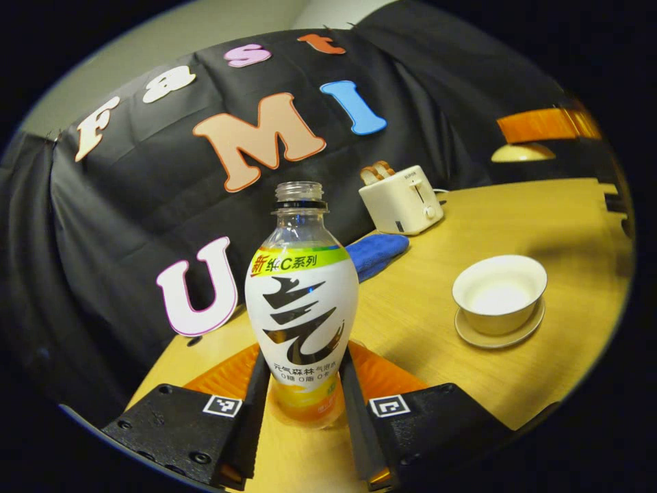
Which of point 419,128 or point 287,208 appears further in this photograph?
point 419,128

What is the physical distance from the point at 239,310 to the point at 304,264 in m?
0.57

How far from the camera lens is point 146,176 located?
511 mm

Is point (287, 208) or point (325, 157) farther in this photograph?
point (325, 157)

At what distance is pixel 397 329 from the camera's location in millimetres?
226

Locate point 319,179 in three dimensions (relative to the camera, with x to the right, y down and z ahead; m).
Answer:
(-0.025, -0.256, 0.701)

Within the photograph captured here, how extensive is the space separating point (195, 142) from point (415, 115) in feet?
3.04

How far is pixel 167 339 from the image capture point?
51.3 centimetres

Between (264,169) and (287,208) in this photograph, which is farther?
(264,169)

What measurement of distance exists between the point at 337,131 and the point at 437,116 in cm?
53.2

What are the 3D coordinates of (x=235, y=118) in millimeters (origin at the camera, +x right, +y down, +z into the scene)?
(-307, -514, 591)

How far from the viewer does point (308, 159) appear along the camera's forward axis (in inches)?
27.09

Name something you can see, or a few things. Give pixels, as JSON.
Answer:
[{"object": "uncapped water bottle", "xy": [301, 301]}, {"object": "open teacup", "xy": [499, 292]}]

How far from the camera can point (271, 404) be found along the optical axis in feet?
0.36

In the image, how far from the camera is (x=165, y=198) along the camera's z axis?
54.6 cm

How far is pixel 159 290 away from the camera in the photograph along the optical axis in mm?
528

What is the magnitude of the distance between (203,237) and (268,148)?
1.271ft

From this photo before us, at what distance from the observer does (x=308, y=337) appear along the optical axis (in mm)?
88
